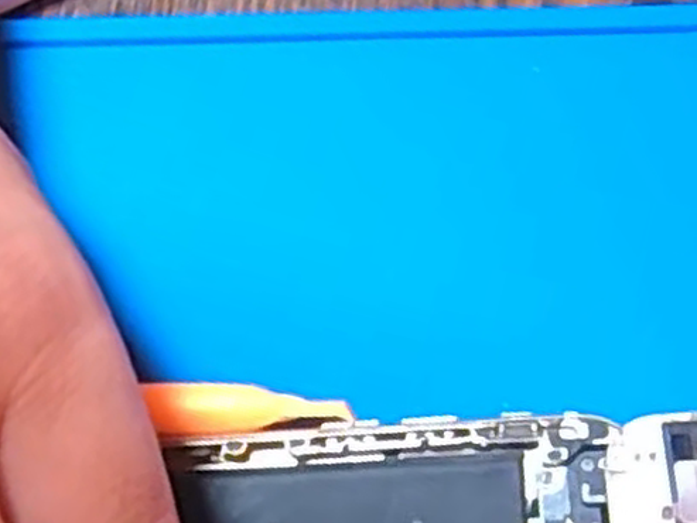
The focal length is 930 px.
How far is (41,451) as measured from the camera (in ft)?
0.39

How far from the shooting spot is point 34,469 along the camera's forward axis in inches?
4.69

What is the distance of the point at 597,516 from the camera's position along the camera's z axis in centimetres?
14.6

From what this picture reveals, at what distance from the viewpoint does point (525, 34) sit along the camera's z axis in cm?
18.0

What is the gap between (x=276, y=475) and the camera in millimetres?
155

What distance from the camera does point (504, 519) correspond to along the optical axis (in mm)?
148

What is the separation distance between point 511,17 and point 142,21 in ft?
0.24

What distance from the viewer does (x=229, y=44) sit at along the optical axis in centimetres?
18.8

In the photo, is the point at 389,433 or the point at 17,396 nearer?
the point at 17,396

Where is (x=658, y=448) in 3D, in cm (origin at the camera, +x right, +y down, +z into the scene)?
(4.9, 2.9, 14.3)

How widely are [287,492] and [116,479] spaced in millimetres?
37

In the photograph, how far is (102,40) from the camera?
19.0 centimetres

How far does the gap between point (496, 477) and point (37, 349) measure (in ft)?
0.23

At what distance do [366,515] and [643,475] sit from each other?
43mm

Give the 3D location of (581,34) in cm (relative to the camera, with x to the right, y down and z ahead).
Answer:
(4.7, -4.6, 17.9)

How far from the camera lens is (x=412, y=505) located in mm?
150

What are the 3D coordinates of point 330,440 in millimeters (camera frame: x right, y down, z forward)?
(-2, 28, 155)

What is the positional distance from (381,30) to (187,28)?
0.04 metres

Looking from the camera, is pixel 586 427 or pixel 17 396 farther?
pixel 586 427
